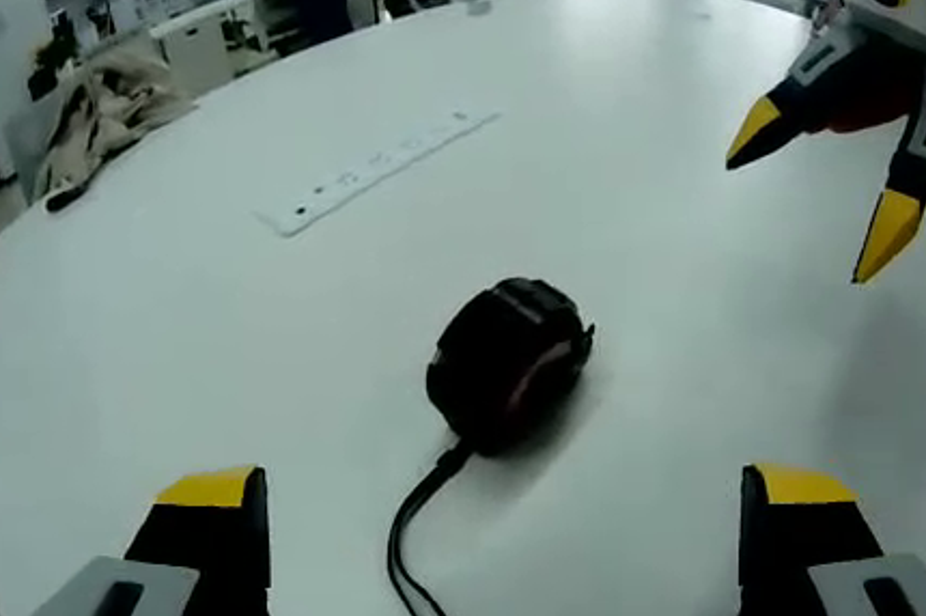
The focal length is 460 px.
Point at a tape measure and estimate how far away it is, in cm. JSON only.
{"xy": [507, 358], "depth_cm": 19.5}
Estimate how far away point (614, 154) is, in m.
0.48
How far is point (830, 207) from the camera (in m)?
0.41
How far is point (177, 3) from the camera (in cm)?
337.5
